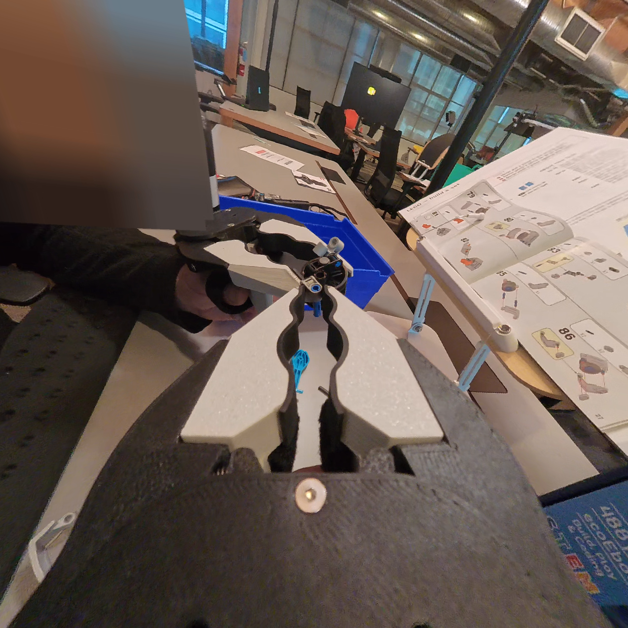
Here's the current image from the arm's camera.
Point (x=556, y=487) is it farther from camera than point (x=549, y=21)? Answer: no
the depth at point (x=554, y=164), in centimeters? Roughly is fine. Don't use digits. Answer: thirty-nine centimetres
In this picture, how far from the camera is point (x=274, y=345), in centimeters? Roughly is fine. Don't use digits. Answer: nine centimetres
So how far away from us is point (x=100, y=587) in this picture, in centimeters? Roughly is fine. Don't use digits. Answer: four centimetres
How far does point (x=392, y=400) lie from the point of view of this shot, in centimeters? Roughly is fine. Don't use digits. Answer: seven centimetres
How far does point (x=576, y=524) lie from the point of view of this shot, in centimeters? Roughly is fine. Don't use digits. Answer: twenty-one centimetres
